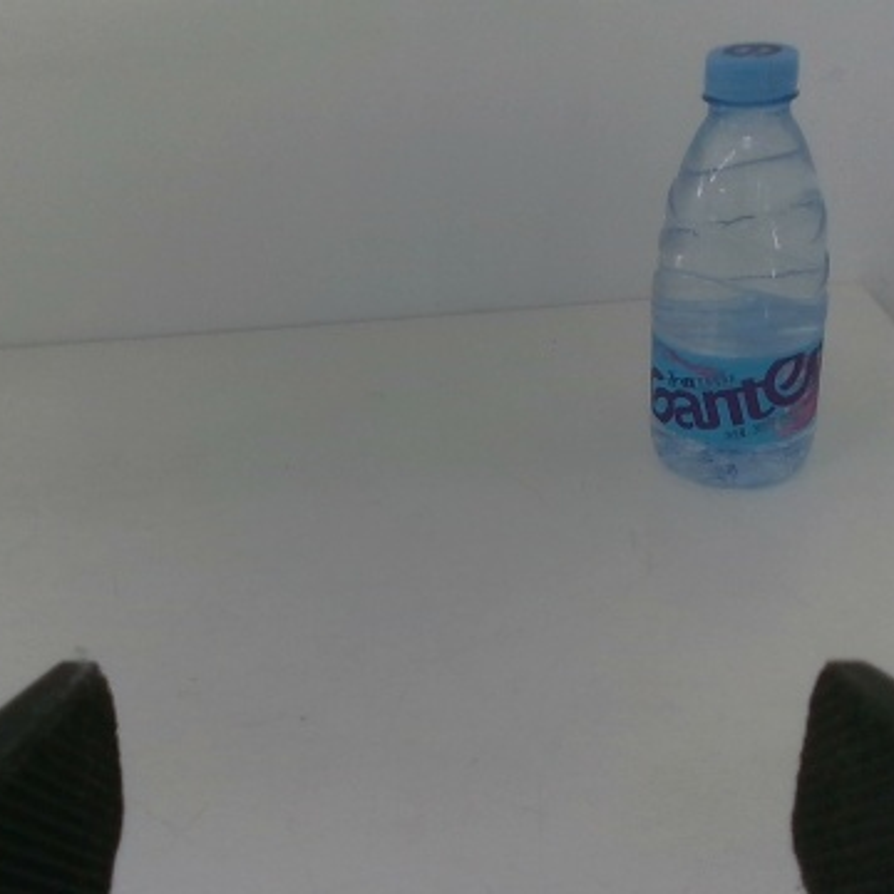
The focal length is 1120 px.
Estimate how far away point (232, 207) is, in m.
0.61
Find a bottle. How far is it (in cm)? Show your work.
Pixel: (743, 259)
Edges: (659, 260), (827, 268)
Apparent size = √((827 - 659)² + (268 - 260)²) = 168 px
Real size ≈ 6.0 cm
Depth = focal length × real size / apparent size = 1120 × 6.0 / 168 = 40.0 cm
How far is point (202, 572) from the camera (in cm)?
44.1
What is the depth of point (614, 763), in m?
0.34
